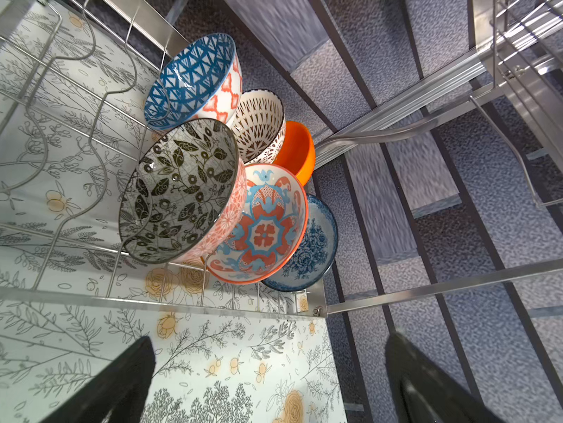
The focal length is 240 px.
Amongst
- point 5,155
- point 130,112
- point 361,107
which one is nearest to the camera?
point 5,155

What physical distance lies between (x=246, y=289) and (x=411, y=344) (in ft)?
0.853

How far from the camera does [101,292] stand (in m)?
0.188

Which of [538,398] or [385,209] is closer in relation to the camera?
[538,398]

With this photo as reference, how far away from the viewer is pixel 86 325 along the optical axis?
17.3 centimetres

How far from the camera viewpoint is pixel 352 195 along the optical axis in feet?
1.864

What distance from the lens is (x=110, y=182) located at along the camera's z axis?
0.732 feet

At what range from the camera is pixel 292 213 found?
24.5 centimetres

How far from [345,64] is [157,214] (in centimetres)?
40.5

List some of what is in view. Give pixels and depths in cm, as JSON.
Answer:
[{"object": "orange bowl", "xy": [296, 153], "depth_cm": 35.7}, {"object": "black-and-white bowl", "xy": [179, 191], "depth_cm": 21.7}]

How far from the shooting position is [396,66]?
1.503ft

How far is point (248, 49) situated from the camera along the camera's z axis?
372 millimetres

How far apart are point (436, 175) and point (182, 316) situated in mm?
492

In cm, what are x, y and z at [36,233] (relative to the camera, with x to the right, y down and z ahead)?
(-18.1, 1.5, 16.4)

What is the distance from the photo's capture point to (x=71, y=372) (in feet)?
0.518

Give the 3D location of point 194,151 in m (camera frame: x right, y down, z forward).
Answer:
(-0.082, -0.052, 0.218)

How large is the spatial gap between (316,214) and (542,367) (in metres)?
0.372

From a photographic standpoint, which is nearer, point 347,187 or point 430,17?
point 430,17
